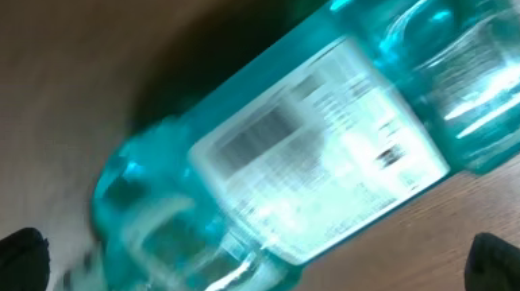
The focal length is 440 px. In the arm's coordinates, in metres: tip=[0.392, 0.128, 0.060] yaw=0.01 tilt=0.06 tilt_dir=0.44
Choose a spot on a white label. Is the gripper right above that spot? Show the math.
White label: pixel (320, 156)
Spot straight below the gripper: (250, 175)
Gap right in the image ≈ 0.020 m
Gap up in the image ≈ 0.006 m
Image right, in the arm's axes = (cos(yaw), sin(yaw)) = (cos(0.01), sin(0.01)) = (1.000, 0.010)
Image up, in the arm's axes = (-sin(yaw), cos(yaw)) = (-0.010, 1.000)
Move = gap right × image right + gap up × image up = 0.020 × (1.000, 0.010) + 0.006 × (-0.010, 1.000) = (0.020, 0.006) m
Target = tip + move = (0.392, 0.128) + (0.020, 0.006) = (0.412, 0.134) m
Distance to move = √(0.020² + 0.006²) = 0.021 m
Lined up (within 0.02 m)? 0.021 ≥ 0.02, so no
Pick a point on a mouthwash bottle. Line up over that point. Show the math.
Mouthwash bottle: pixel (392, 97)
Spot straight below the gripper: (250, 175)
Gap right in the image ≈ 0.038 m
Gap up in the image ≈ 0.023 m
Image right, in the arm's axes = (cos(yaw), sin(yaw)) = (cos(0.01), sin(0.01)) = (1.000, 0.010)
Image up, in the arm's axes = (-sin(yaw), cos(yaw)) = (-0.010, 1.000)
Move = gap right × image right + gap up × image up = 0.038 × (1.000, 0.010) + 0.023 × (-0.010, 1.000) = (0.038, 0.023) m
Target = tip + move = (0.392, 0.128) + (0.038, 0.023) = (0.430, 0.151) m
Distance to move = √(0.038² + 0.023²) = 0.044 m
Lined up before moving (within 0.02 m)? 0.044 ≥ 0.02, so no
